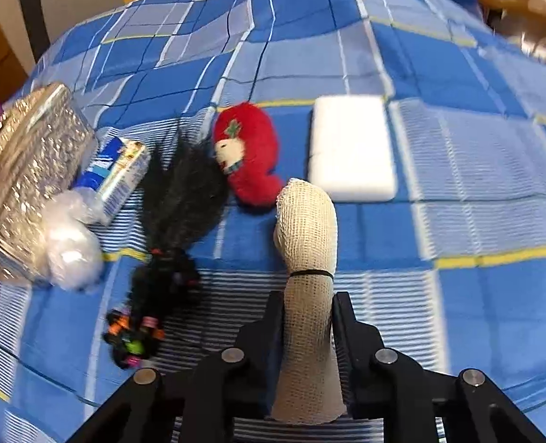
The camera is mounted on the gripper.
Point to a red plush toy.
Answer: (246, 154)
Depth of the point at (144, 251) from the viewer? (in centimeters) Digits only.
Answer: 19.0
Which is the more faraway one, the point at (432, 307) or the point at (84, 310)?
Answer: point at (84, 310)
Camera-to-black hairpiece range? (in centimeters) Digits only.
Answer: 18.3
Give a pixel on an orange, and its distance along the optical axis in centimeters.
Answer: Orange not visible
